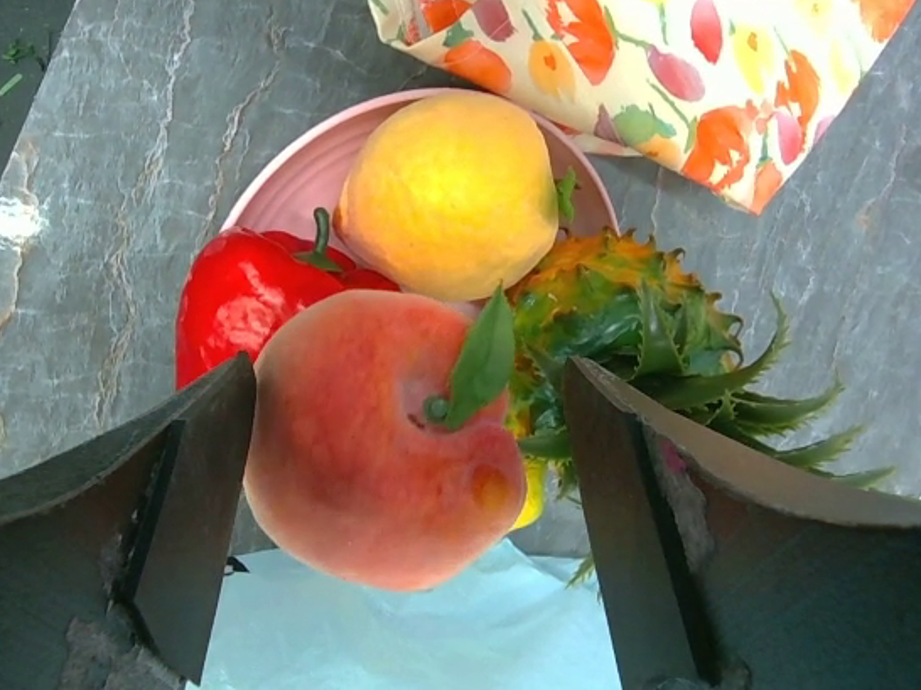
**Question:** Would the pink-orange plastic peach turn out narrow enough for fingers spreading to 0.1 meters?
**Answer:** yes

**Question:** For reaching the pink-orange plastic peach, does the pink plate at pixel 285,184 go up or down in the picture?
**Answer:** down

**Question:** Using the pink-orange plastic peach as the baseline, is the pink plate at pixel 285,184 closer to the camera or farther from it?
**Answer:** farther

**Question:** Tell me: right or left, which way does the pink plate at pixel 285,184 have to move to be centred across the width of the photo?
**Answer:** right

